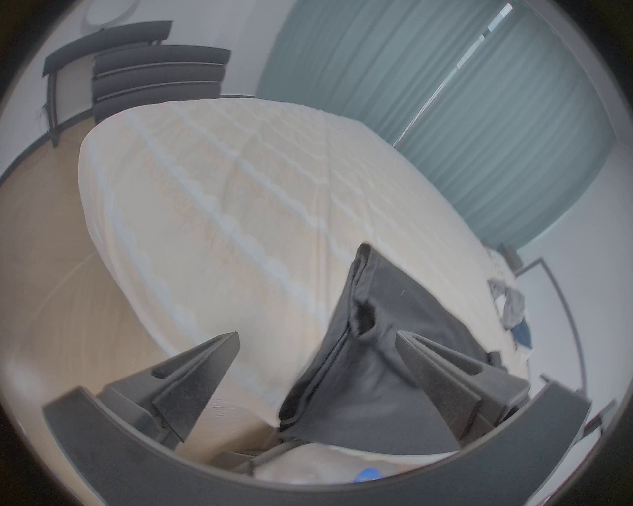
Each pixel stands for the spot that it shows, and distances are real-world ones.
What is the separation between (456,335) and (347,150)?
49.0 cm

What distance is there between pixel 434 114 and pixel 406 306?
1637 mm

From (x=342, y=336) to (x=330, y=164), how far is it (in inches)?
11.76

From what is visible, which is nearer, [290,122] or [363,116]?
[290,122]

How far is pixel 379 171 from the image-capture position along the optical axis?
0.46 metres

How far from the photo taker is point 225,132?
0.21 m

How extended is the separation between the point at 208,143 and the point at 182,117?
0.324ft

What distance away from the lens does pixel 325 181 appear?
0.26 m

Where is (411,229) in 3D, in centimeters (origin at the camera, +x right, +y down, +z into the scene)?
(20.7, -5.0, 33.8)

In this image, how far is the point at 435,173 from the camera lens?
121.0 centimetres

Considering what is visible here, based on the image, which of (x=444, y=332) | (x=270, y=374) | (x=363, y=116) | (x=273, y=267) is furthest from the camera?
(x=363, y=116)

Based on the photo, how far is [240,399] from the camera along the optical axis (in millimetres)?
83

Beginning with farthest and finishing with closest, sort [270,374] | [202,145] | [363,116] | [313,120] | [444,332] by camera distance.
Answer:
[363,116], [313,120], [444,332], [202,145], [270,374]

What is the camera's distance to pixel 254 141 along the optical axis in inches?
9.14

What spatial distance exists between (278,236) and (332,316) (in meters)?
0.09

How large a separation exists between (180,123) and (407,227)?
0.46m

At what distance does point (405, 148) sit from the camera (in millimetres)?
1227

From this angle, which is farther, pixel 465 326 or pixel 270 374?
pixel 465 326

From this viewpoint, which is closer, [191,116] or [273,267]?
[273,267]

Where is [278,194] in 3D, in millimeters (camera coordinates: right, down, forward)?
(-43, -68, 191)

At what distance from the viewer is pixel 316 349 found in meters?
0.12

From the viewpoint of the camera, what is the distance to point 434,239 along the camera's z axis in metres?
0.39

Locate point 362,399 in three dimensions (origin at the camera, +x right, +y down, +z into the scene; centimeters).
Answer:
(3.8, 11.7, 10.8)
